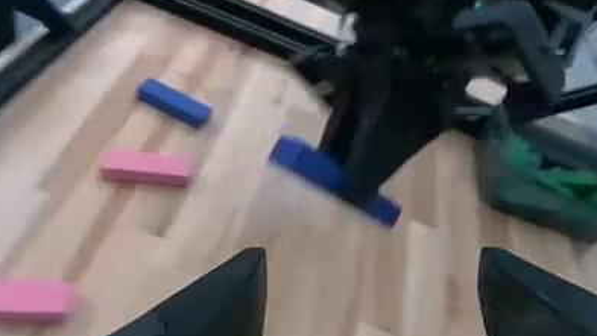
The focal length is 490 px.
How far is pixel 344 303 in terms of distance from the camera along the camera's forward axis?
43.3cm

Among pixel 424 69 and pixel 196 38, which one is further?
pixel 196 38

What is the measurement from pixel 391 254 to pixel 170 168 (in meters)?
0.229

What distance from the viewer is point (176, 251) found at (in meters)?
0.419

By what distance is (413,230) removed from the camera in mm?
521

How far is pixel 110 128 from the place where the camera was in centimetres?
49.1

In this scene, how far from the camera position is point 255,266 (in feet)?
0.304

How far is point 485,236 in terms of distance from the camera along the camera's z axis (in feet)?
1.800

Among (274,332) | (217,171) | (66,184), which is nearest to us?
(274,332)

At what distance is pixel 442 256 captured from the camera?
50.8 centimetres

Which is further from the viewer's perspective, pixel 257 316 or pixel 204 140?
pixel 204 140

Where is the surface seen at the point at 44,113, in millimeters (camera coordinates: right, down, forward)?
(-236, -51, 477)

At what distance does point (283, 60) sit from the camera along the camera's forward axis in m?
0.666

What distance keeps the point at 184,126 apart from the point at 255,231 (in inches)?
5.67

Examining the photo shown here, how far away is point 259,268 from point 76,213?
0.365m

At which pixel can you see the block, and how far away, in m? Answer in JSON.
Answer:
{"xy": [333, 183], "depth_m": 0.246}

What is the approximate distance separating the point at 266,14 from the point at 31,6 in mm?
289

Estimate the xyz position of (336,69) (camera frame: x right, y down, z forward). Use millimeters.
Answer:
(23, -58, 291)
